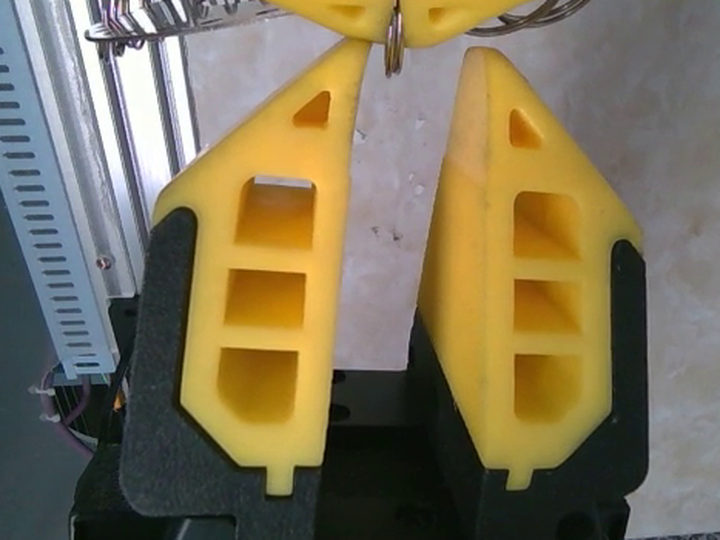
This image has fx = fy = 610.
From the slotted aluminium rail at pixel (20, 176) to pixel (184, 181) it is 38 centimeters.
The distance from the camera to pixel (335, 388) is 14 centimeters.
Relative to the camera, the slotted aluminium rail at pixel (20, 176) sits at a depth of 40 centimeters.
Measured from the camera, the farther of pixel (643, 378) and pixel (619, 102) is pixel (619, 102).
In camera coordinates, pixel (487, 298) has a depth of 9 centimeters.
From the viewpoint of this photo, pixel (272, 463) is 8 centimeters away.
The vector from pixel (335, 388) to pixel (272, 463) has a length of 6 centimeters.
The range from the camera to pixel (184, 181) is 8 centimeters.
